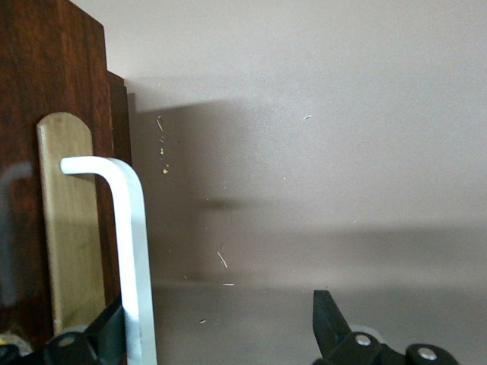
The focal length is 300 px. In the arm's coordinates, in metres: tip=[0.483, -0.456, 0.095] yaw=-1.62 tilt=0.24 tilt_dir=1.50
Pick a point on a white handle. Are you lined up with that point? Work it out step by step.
White handle: pixel (122, 179)
Where the gripper would land: (262, 245)
Error right in the image ≈ -0.034 m
Error up in the image ≈ 0.068 m
Image right, in the arm's axes = (cos(yaw), sin(yaw)) = (cos(-1.62), sin(-1.62)) = (-0.049, -0.999)
Image up, in the arm's axes = (-sin(yaw), cos(yaw)) = (0.999, -0.049)
Move = error right * image right + error up * image up = -0.034 * (-0.049, -0.999) + 0.068 * (0.999, -0.049) = (0.070, 0.031) m
Target = tip + move = (0.483, -0.456) + (0.070, 0.031) = (0.553, -0.425) m
Length of the move = sqrt(0.070^2 + 0.031^2) = 0.077 m
Lined up (within 0.02 m)? 0.077 >= 0.02, so no
